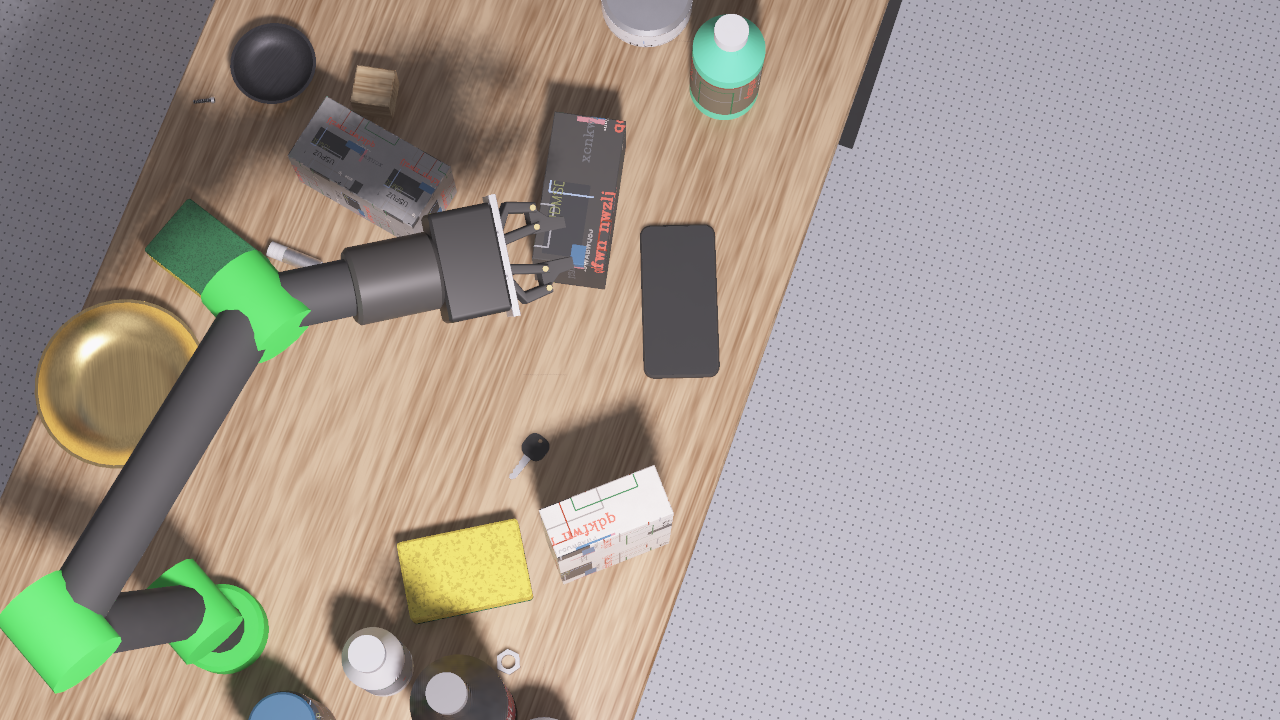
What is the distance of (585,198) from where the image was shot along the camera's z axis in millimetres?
1870

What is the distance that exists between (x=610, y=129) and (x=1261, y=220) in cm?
115.0

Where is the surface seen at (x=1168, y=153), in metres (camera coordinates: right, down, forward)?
(0.676, -0.264, 2.713)

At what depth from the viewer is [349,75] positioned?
1973mm

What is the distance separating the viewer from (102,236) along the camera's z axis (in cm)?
267.6

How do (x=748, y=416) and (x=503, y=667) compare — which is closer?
(x=503, y=667)

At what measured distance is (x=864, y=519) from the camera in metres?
2.604

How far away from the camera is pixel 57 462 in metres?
1.890

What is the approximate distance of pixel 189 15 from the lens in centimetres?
274.3

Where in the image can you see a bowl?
(110, 377)

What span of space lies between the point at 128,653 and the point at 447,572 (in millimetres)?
290

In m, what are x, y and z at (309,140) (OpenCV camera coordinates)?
(-0.293, -0.195, 1.879)

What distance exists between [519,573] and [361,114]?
0.457 meters

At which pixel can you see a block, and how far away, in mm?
(375, 92), 1932 mm

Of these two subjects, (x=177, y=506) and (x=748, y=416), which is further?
(x=748, y=416)

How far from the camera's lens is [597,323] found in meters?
1.922

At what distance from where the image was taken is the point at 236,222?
76.40 inches

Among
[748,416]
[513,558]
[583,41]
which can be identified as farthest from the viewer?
[748,416]

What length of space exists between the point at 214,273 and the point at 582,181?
340mm
